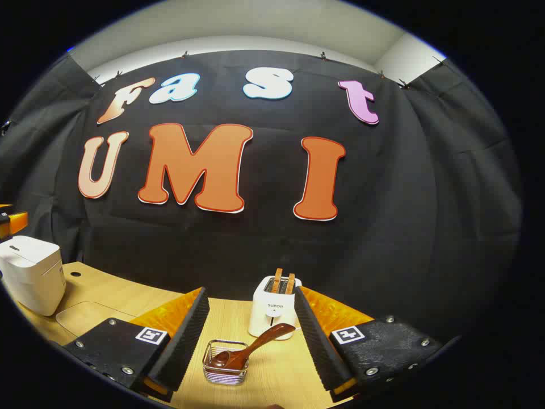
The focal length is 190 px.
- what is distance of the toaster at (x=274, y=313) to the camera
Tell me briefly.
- It's about 33.5cm away.
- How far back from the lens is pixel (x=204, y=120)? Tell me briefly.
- Depth: 50.6cm.
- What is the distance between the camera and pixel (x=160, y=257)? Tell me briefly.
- 49.7cm from the camera.
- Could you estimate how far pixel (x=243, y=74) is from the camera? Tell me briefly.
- Maybe 55.0cm.
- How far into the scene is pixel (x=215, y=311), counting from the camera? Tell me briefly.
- 47.5cm, roughly.
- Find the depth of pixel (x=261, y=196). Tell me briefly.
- Maybe 53.6cm.
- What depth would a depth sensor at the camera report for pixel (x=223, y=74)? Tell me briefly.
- That's 53.8cm.
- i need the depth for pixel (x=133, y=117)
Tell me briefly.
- Pixel (x=133, y=117) sits about 47.1cm away.
